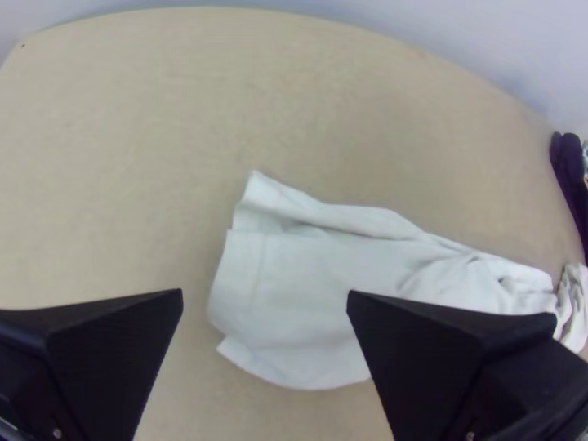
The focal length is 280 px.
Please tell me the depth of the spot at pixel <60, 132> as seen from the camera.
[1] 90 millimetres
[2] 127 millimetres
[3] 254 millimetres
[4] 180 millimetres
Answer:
4
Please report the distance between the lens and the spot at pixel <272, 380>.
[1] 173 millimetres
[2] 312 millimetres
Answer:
1
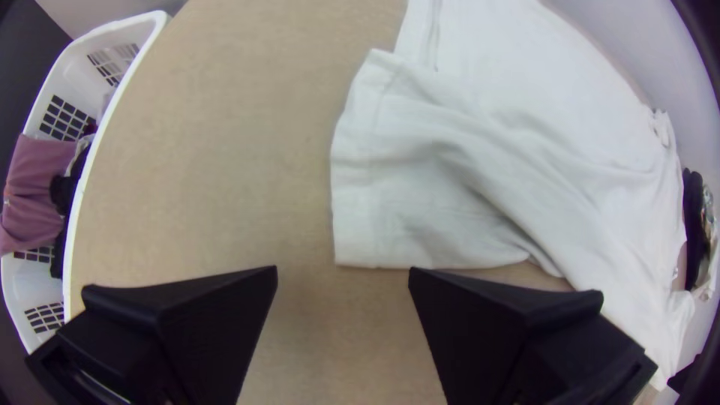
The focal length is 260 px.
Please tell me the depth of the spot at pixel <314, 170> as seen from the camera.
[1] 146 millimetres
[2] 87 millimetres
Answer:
1
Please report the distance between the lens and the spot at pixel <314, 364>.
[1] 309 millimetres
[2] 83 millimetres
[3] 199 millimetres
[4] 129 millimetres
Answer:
4
